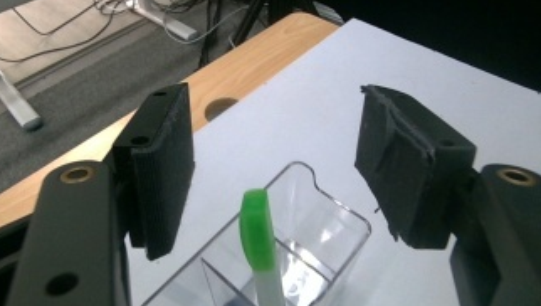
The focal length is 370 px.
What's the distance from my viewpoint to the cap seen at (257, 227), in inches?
roughly 7.4 in
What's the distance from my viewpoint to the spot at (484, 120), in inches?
roughly 15.8 in
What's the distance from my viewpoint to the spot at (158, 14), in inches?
roughly 67.1 in
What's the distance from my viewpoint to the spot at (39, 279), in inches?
roughly 2.0 in
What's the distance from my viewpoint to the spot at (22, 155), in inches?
roughly 46.6 in
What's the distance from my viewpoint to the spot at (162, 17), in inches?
roughly 66.7 in
